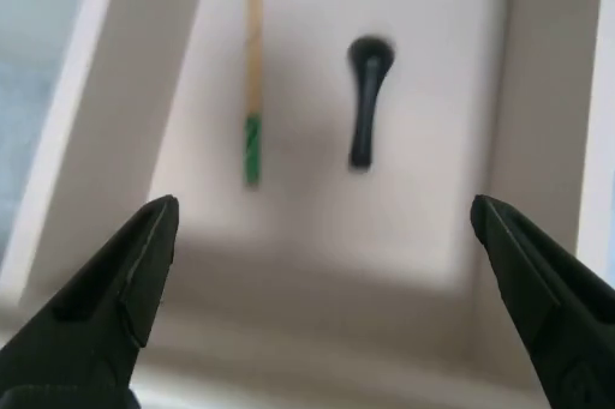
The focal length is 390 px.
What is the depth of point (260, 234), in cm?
39.8
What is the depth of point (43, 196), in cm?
25.6
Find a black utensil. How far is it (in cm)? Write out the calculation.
Location: (370, 52)
Opposite edges: (371, 36), (371, 162)
Size in pixels = 162 − 36 = 126 px
Actual size ≈ 12.9 cm
Depth = focal length × actual size ÷ size in pixels = 390 × 12.9 ÷ 126 = 39.9 cm
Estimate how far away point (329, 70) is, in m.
0.419
